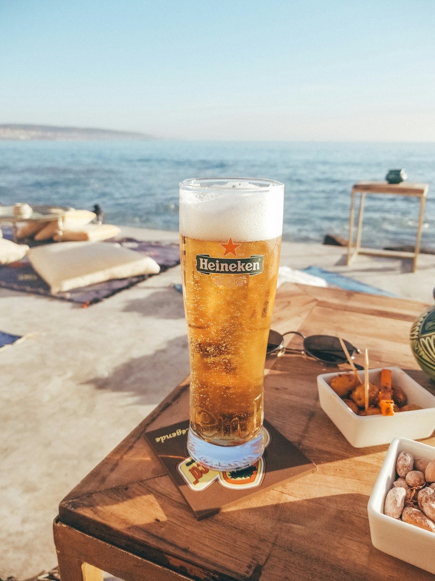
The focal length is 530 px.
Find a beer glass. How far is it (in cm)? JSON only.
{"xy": [229, 310], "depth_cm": 34.6}
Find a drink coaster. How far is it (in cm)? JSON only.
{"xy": [227, 483], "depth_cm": 34.9}
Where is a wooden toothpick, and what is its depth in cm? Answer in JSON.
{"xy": [366, 380], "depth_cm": 38.0}
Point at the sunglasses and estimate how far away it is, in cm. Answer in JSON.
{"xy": [312, 347], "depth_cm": 49.8}
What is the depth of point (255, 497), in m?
0.340
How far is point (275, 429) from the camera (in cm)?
40.0
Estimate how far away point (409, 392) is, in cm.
40.6
